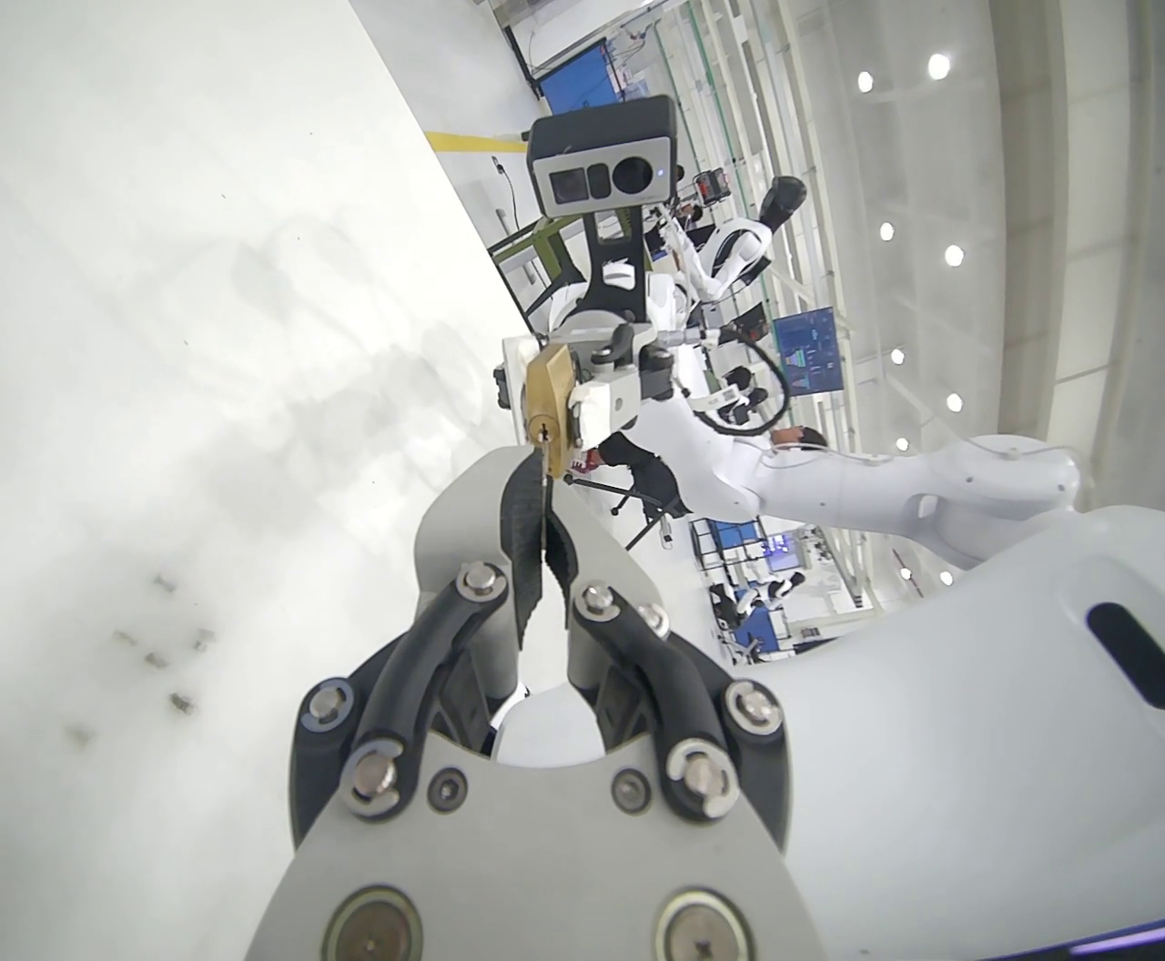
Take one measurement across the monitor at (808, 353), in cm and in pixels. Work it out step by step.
Actual size ≈ 96.6 cm
Edges: (801, 313), (815, 393)
Size in pixels = sqrt((815 - 801)^2 + (393 - 313)^2) = 81 px
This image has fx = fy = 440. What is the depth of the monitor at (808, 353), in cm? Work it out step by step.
Distance from the camera = focal length * actual size / size in pixels = 440 * 96.6 / 81 = 524.7 cm
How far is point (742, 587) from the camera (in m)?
5.42
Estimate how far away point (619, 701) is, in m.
0.08
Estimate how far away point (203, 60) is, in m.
0.24
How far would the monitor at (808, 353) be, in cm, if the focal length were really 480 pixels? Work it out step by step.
Distance from the camera = focal length * actual size / size in pixels = 480 * 96.6 / 81 = 572.4 cm
